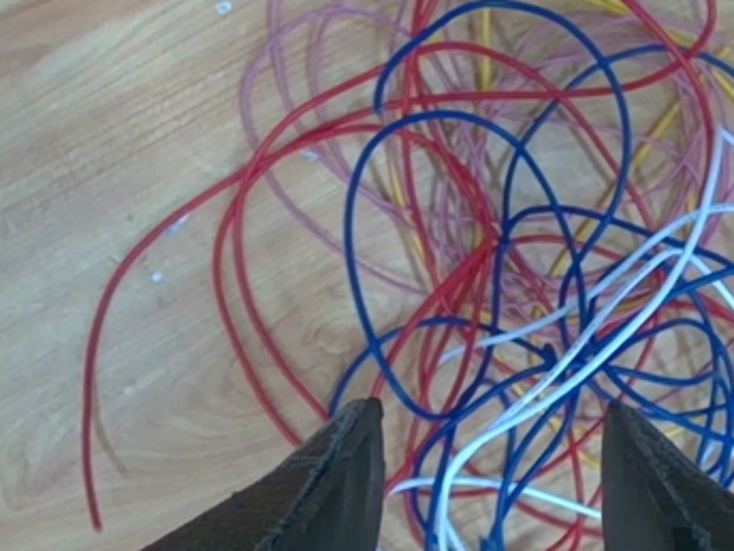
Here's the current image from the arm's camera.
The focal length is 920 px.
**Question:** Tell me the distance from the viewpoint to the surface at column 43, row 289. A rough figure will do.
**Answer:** The camera is 24 centimeters from the surface at column 43, row 289.

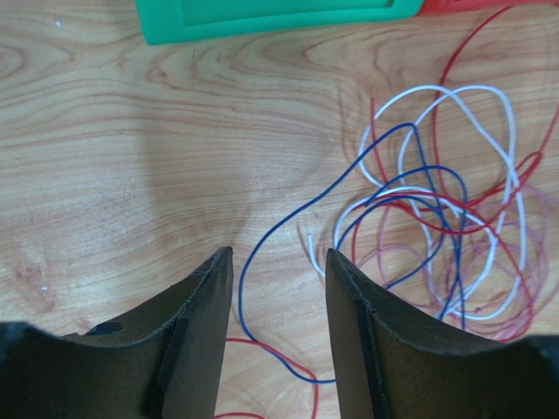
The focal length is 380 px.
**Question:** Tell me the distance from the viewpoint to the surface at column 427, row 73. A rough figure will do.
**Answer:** The camera is 21 centimeters from the surface at column 427, row 73.

